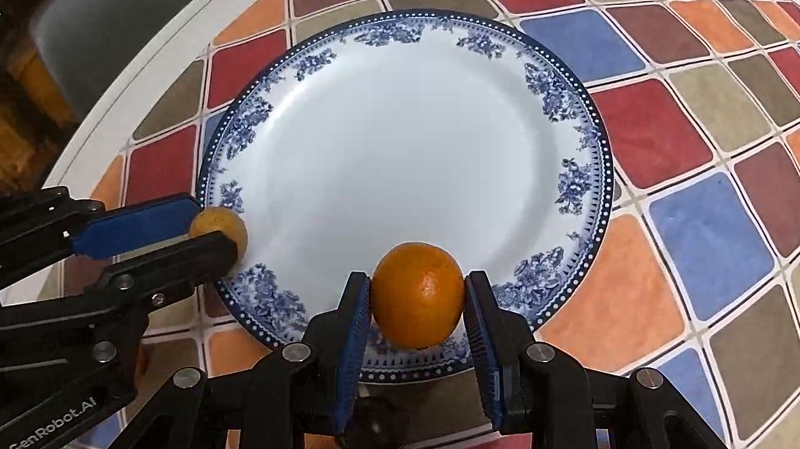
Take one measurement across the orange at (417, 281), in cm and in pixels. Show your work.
True span: about 3.4 cm
Edges: (417, 242), (417, 348)
Apparent span = 348 - 242 = 106 px
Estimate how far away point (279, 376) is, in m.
0.068
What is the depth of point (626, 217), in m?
0.162
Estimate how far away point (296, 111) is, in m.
0.216
